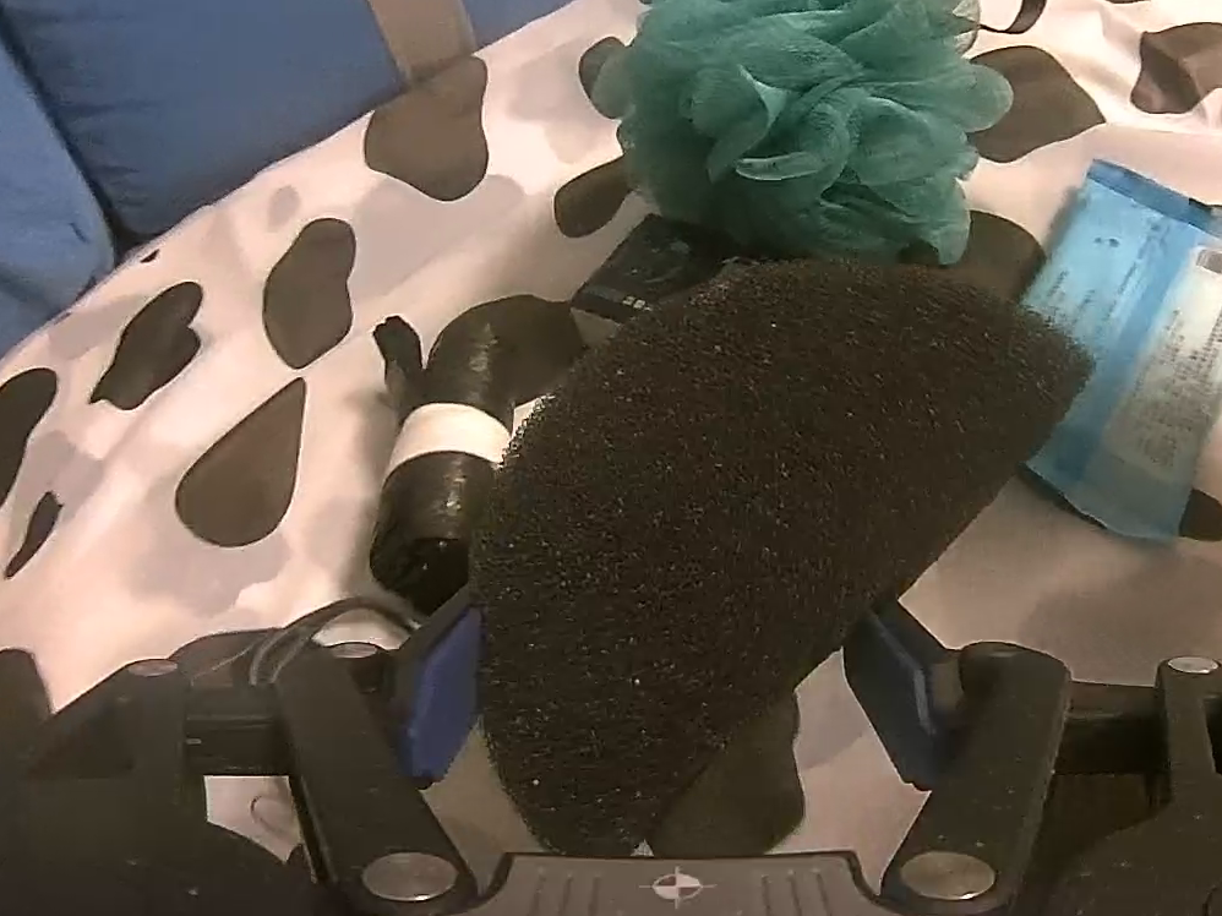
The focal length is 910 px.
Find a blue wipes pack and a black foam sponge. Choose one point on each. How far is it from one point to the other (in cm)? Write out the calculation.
Blue wipes pack: at (1150, 366), depth: about 24.2 cm
Black foam sponge: at (746, 464), depth: about 13.9 cm
Difference in the image plane: about 13.0 cm
Depth difference = 24.2 - 13.9 = 10.3 cm
Straight-line distance = sqrt(difference in the image plane^2 + depth difference^2) = sqrt(13.0^2 + 10.3^2) = 16.6 cm
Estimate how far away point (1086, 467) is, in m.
0.232
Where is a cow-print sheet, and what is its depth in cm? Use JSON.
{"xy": [1143, 606], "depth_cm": 20.9}
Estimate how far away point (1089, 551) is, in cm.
22.4
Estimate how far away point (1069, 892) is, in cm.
5.5
